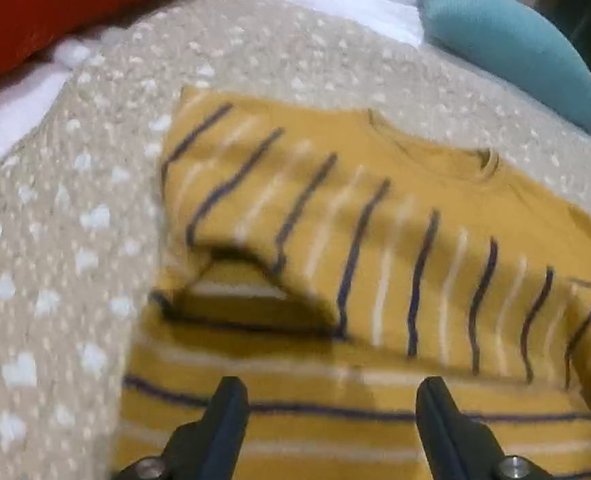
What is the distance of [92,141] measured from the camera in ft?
0.822

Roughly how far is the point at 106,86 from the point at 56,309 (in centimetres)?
18.7

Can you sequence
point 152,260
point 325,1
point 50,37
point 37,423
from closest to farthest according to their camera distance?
point 37,423, point 152,260, point 50,37, point 325,1

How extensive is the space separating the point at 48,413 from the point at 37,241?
9.4 cm

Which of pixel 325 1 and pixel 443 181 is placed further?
pixel 325 1

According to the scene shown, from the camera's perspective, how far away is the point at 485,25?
0.610 meters

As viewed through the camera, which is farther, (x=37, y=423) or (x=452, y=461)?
(x=37, y=423)

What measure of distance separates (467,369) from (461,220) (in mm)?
131

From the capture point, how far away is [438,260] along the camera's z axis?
0.811ft

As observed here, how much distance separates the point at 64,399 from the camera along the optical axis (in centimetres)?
15.3

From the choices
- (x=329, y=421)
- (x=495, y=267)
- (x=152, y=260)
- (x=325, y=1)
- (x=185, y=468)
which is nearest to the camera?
(x=185, y=468)

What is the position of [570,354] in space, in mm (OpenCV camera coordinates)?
(189, 76, 237)

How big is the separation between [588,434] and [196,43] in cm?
46.0

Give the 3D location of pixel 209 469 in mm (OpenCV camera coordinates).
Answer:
(-19, 48, 78)

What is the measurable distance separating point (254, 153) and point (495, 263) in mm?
170

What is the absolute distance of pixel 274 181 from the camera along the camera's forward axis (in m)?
0.261

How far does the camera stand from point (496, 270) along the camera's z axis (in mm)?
244

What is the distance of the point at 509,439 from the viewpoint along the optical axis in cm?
19.2

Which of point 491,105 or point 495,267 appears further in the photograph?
point 491,105

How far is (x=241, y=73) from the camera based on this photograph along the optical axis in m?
0.365

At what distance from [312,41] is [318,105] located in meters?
0.125

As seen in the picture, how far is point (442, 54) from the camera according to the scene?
25.37 inches

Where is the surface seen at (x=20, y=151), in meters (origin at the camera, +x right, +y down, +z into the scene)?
(-0.180, -0.061, 0.228)
